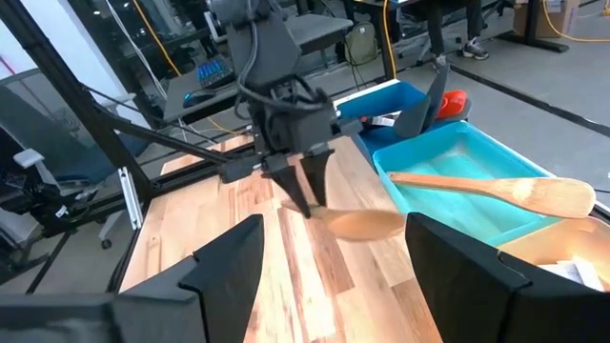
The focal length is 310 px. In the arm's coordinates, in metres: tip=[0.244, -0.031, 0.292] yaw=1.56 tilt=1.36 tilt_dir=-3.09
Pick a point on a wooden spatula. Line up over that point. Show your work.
Wooden spatula: pixel (558, 196)
Going straight down, the gripper lands: below the picture
Error right in the picture ≈ 0.222 m
Error up in the picture ≈ 0.203 m
Picture right, in the arm's axes = (cos(yaw), sin(yaw)) = (cos(1.56), sin(1.56)) = (0.011, 1.000)
Picture up, in the arm's axes = (-sin(yaw), cos(yaw)) = (-1.000, 0.011)
Move = error right × picture right + error up × picture up = 0.222 × (0.011, 1.000) + 0.203 × (-1.000, 0.011) = (-0.201, 0.224) m
Target = tip + move = (0.244, -0.031) + (-0.201, 0.224) = (0.043, 0.193) m
Distance to move = √((-0.201)² + 0.224²) = 0.301 m
Already lined up (within 0.02 m)? 0.301 ≥ 0.02, so no
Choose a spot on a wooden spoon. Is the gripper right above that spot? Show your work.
Wooden spoon: pixel (360, 225)
Going straight down, the gripper lands: below the picture
Error right in the picture ≈ -0.002 m
Error up in the picture ≈ 0.110 m
Picture right, in the arm's axes = (cos(yaw), sin(yaw)) = (cos(1.56), sin(1.56)) = (0.011, 1.000)
Picture up, in the arm's axes = (-sin(yaw), cos(yaw)) = (-1.000, 0.011)
Move = error right × picture right + error up × picture up = -0.002 × (0.011, 1.000) + 0.110 × (-1.000, 0.011) = (-0.110, -0.001) m
Target = tip + move = (0.244, -0.031) + (-0.110, -0.001) = (0.134, -0.032) m
Distance to move = √((-0.110)² + (-0.001)²) = 0.110 m
Lined up (within 0.02 m)? 0.110 ≥ 0.02, so no
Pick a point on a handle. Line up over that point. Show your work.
Handle: pixel (429, 181)
Going straight down, the gripper lands: below the picture
Error right in the picture ≈ 0.108 m
Error up in the picture ≈ 0.330 m
Picture right, in the arm's axes = (cos(yaw), sin(yaw)) = (cos(1.56), sin(1.56)) = (0.011, 1.000)
Picture up, in the arm's axes = (-sin(yaw), cos(yaw)) = (-1.000, 0.011)
Move = error right × picture right + error up × picture up = 0.108 × (0.011, 1.000) + 0.330 × (-1.000, 0.011) = (-0.329, 0.112) m
Target = tip + move = (0.244, -0.031) + (-0.329, 0.112) = (-0.085, 0.081) m
Distance to move = √((-0.329)² + 0.112²) = 0.348 m
Already lined up (within 0.02 m)? 0.348 ≥ 0.02, so no
